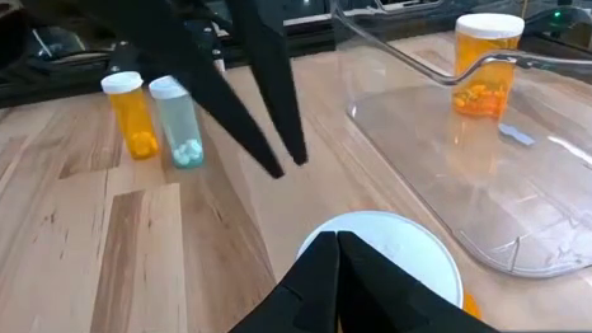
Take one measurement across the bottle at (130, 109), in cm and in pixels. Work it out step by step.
Real size ≈ 6.2 cm
Opposite edges: (118, 73), (147, 157)
Size in pixels = √((147 − 118)² + (157 − 73)²) = 89 px
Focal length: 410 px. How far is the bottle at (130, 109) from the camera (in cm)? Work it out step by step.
Distance = focal length × real size / size in pixels = 410 × 6.2 / 89 = 28.6 cm
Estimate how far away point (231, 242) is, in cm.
22.5
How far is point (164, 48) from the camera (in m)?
0.120
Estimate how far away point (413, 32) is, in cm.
45.6
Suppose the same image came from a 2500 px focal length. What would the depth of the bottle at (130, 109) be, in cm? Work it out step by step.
Distance = focal length × real size / size in pixels = 2500 × 6.2 / 89 = 174.2 cm
